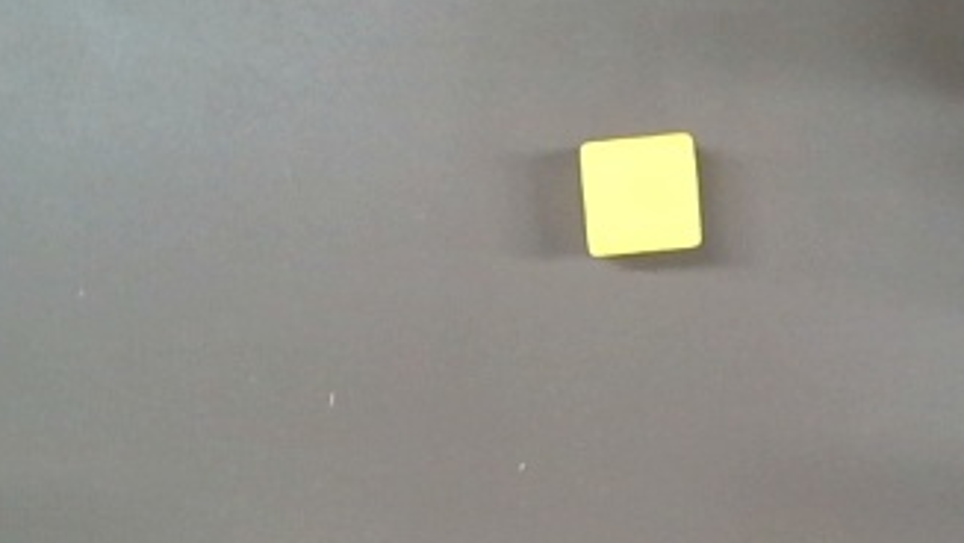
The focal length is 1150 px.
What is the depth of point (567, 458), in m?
0.563
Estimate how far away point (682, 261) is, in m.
0.549
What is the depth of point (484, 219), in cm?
54.6
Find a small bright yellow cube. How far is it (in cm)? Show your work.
Position in the image: (635, 181)
Edges: (635, 136), (646, 250)
Span in pixels = sqrt((646 - 635)**2 + (250 - 136)**2) = 115 px
Actual span ~ 4.9 cm
Depth = focal length * actual span / span in pixels = 1150 * 4.9 / 115 = 49.0 cm
